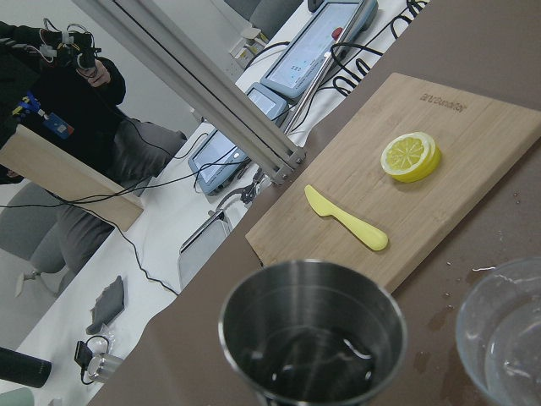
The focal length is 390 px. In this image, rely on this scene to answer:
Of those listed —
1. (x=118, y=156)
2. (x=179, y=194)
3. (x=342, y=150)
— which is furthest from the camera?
(x=118, y=156)

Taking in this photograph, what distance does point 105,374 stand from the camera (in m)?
0.817

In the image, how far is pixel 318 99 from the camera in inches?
33.21

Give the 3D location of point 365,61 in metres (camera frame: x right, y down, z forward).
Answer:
(0.192, -0.292, 0.797)

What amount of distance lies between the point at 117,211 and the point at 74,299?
310mm

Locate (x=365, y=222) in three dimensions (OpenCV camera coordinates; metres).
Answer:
(0.108, 0.020, 0.451)

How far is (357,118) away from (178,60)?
261 millimetres

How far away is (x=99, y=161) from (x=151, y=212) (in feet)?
1.424

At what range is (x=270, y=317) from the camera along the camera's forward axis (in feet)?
0.737

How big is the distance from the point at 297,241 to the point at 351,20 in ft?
1.875

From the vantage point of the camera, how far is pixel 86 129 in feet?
4.564

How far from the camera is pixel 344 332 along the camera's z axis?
0.221 m

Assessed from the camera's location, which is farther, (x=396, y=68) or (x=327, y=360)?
(x=396, y=68)

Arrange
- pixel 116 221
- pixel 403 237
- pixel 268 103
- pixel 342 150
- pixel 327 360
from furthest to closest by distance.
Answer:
pixel 116 221
pixel 268 103
pixel 342 150
pixel 403 237
pixel 327 360

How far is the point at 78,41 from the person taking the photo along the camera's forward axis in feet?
3.337

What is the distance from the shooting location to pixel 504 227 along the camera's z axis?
0.371 m

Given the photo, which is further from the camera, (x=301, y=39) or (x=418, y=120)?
(x=301, y=39)

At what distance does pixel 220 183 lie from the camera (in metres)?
0.935

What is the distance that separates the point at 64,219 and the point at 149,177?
1.203 ft

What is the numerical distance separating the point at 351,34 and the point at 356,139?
0.425 metres

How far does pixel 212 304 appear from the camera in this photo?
0.589m

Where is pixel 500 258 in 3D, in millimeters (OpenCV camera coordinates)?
(209, 49, 359)
